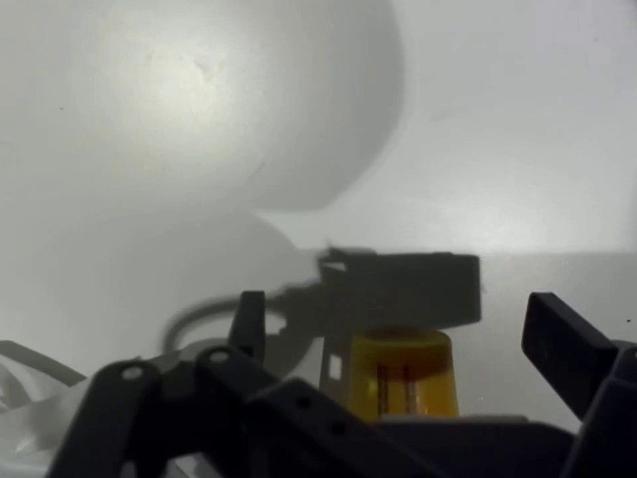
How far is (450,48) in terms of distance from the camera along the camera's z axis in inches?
7.75

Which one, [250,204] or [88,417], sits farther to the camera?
[250,204]

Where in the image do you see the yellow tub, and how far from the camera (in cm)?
[402, 375], 17.0 cm

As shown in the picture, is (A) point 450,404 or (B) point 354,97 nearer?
(A) point 450,404

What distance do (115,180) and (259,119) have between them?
6.7 centimetres

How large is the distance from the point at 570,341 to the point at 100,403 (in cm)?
11.9

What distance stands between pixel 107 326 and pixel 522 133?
0.640ft

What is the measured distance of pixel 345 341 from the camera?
21.4cm

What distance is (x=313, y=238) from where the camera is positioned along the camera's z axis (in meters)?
0.208

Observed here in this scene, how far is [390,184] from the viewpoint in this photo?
0.204m

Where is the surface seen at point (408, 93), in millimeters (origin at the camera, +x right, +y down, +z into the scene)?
(36, -59, 199)

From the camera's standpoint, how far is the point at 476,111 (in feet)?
0.657

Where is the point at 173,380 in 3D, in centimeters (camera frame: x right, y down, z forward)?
(-3.4, 3.3, 11.3)

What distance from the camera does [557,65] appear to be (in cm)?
19.7

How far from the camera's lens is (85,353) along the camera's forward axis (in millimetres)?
215

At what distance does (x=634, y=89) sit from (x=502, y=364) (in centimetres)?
12.4

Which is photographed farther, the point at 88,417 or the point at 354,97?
the point at 354,97

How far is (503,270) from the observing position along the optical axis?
0.686ft
